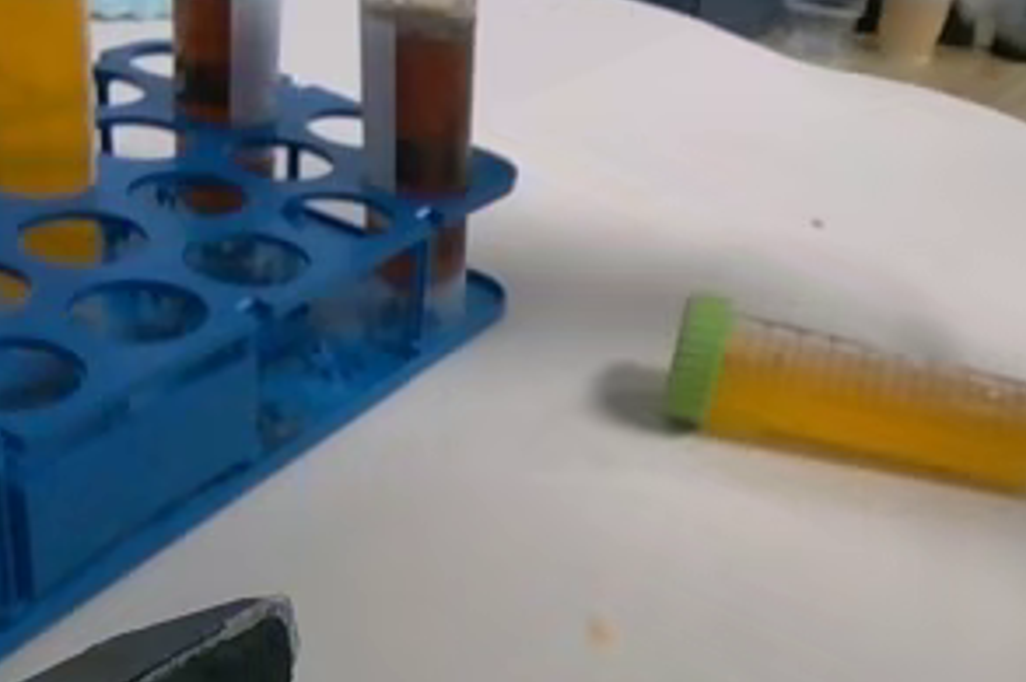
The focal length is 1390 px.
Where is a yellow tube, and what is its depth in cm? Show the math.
Location: (880, 407)
Opposite edges: (863, 463), (892, 358)
Apparent span = sqrt((892 - 863)^2 + (463 - 358)^2) = 109 px
True span: about 2.8 cm
Distance from the camera = focal length * true span / apparent span = 1390 * 2.8 / 109 = 35.7 cm
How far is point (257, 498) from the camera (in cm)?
31.3
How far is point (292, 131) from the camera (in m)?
0.374
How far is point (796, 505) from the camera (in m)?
0.344
